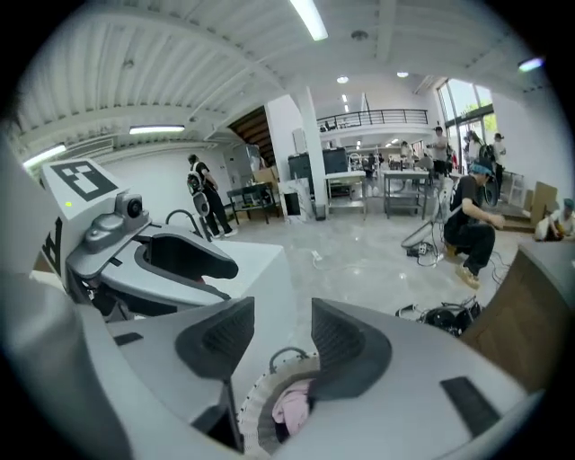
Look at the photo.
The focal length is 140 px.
The surface at (258, 239) has a depth from the camera of 2.25 m.
In this image, the depth of the surface at (260, 234) is roughly 2.41 m.
The camera sees the surface at (268, 137) at a depth of 3.54 m.
The Euclidean distance from the surface at (181, 167) to the surface at (268, 137) measures 2.75 m.
The range from the camera to the surface at (256, 256) is 0.62 m.
By my estimate, the surface at (181, 167) is 3.19 m from the camera.
From the lens, the surface at (341, 214) is about 2.60 m away.
